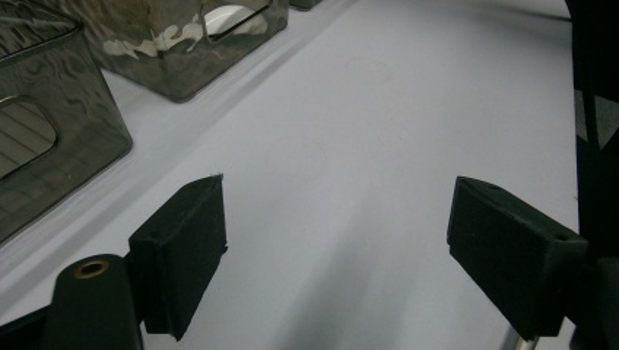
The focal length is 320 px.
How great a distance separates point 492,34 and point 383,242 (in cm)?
29.7

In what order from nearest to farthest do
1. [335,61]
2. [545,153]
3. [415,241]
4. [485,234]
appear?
[485,234]
[415,241]
[545,153]
[335,61]

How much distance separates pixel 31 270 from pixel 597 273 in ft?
0.686

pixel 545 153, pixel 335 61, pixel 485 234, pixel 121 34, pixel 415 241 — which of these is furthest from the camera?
pixel 335 61

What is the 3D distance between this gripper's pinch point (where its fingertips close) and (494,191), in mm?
49

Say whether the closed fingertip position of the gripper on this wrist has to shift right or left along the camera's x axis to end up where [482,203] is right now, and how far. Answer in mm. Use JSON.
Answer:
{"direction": "right", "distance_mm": 35}

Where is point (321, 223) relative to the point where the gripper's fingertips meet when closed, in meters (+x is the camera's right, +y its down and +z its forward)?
(-0.003, 0.020, 0.065)

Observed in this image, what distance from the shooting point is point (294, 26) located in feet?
1.027

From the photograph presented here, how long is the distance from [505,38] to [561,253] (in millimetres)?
356

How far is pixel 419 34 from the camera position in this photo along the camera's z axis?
0.325 metres

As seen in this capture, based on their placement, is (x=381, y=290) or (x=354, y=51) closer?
(x=381, y=290)

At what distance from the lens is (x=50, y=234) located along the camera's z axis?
161 mm

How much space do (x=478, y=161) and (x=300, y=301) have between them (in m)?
0.156

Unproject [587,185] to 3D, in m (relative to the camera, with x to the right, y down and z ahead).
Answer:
(0.259, 0.010, 0.293)

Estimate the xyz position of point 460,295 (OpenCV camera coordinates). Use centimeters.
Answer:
(7.6, 6.1, 16.0)

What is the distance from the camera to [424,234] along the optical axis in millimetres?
180

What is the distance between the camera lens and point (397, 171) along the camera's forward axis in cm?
20.7

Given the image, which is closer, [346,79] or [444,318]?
[444,318]

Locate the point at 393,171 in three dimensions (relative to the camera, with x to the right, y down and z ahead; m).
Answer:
(0.055, -0.003, 0.207)

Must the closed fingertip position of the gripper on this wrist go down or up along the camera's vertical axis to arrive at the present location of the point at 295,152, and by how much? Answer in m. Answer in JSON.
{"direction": "up", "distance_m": 0.023}

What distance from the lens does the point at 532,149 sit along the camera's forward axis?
231 mm

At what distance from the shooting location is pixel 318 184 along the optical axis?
195 mm

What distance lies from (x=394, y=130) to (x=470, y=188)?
15.0 cm

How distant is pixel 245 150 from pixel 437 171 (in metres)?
0.127

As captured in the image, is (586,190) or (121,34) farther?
(586,190)

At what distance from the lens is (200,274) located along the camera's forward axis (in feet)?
0.260

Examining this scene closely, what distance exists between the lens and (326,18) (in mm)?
330
